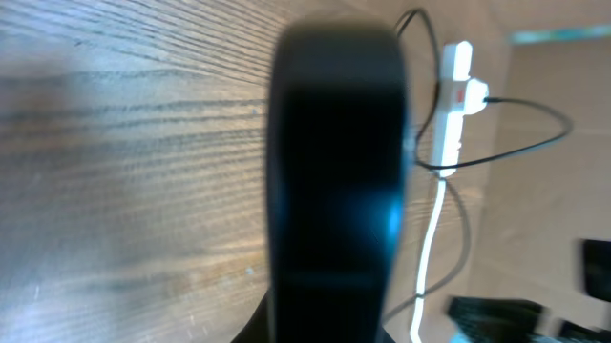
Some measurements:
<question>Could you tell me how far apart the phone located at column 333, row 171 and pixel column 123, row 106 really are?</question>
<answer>16.4 cm</answer>
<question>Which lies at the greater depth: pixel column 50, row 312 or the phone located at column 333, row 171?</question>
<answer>pixel column 50, row 312</answer>
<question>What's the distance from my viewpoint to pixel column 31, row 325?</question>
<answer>15.7 cm</answer>
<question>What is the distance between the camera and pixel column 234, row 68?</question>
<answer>21.7 cm</answer>
